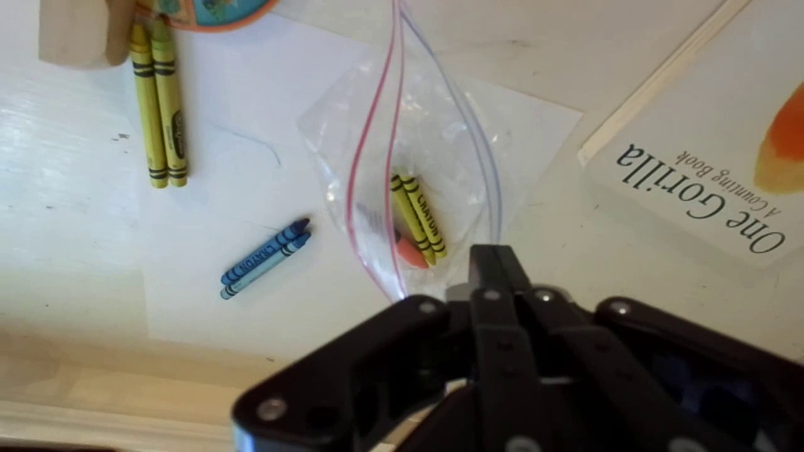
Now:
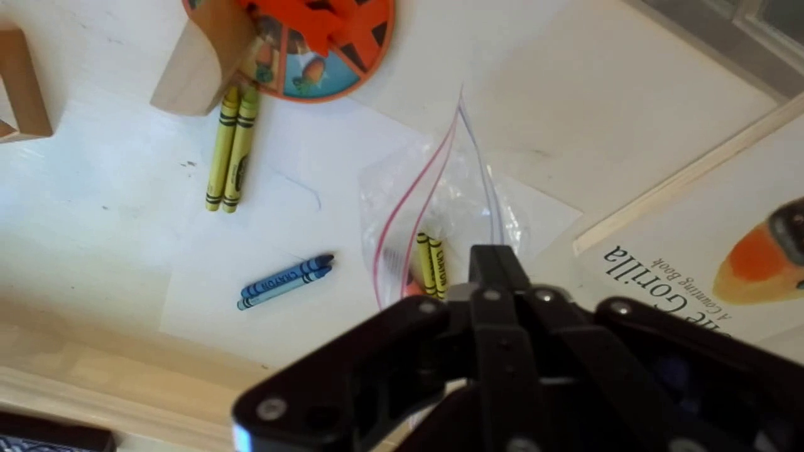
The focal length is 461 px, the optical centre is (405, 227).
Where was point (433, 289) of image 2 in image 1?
[425, 242]
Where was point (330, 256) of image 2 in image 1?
[306, 220]
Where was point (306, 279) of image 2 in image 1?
[286, 251]
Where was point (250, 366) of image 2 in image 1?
[255, 360]
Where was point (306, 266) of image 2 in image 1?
[282, 237]
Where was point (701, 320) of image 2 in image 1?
[745, 221]
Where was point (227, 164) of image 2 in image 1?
[160, 126]
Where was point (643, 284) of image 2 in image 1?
[669, 187]
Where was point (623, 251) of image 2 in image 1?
[638, 150]
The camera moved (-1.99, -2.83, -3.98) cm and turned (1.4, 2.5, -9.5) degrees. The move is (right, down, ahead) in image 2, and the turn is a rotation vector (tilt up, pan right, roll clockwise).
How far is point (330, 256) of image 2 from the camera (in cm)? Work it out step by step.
Match in image 1: (306, 220)
Lens distortion: small
With the camera's turn undone = (306, 220) rotated by (-1.4, -2.5, 9.5) degrees = (287, 213)
Shift in x = 287 - 330 = -43 px
Pixels from centre = 287 - 405 = -118 px
Depth = (focal length * move right - pixels from centre * move ahead) / shift = (461 * (-1.99) - (-118) * (-3.98)) / (-43) = (-917.39 - 469.64) / (-43) = -1387.03 / (-43) = 32.3 cm
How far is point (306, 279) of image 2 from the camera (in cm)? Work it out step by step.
Match in image 1: (286, 251)
Lens distortion: small
With the camera's turn undone = (286, 251) rotated by (-1.4, -2.5, 9.5) degrees = (261, 241)
Shift in x = 261 - 306 = -45 px
Pixels from centre = 261 - 405 = -144 px
Depth = (focal length * move right - pixels from centre * move ahead) / shift = (461 * (-1.99) - (-144) * (-3.98)) / (-45) = (-917.39 - 573.12) / (-45) = -1490.51 / (-45) = 33.1 cm
